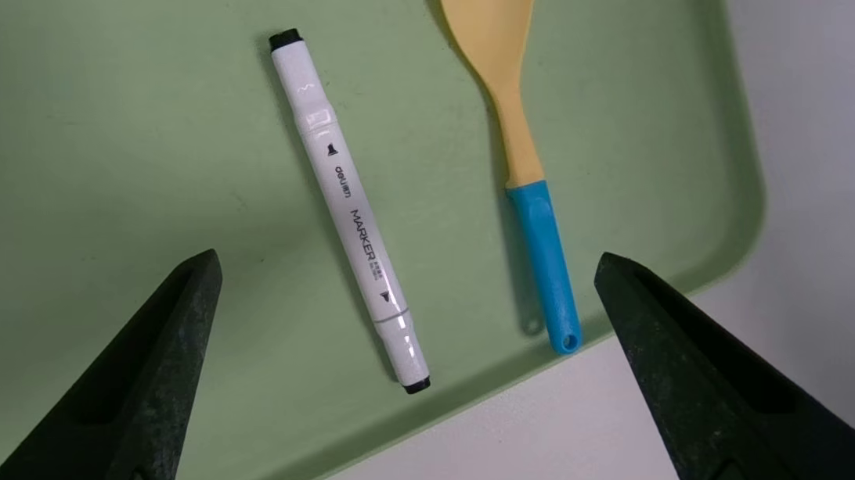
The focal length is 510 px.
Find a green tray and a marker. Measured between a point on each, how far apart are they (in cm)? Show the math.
Green tray: pixel (88, 151), depth ≈ 19.3 cm
Marker: pixel (315, 116), depth ≈ 19.0 cm
Gap in the image plane ≈ 8.8 cm
Depth gap = 19.3 - 19.0 = 0.3 cm
Total distance = √(gap in the image plane² + depth gap²) = √(8.8² + 0.3²) = 8.8 cm
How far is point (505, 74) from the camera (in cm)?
20.9
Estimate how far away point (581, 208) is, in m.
0.230
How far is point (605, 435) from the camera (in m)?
0.256
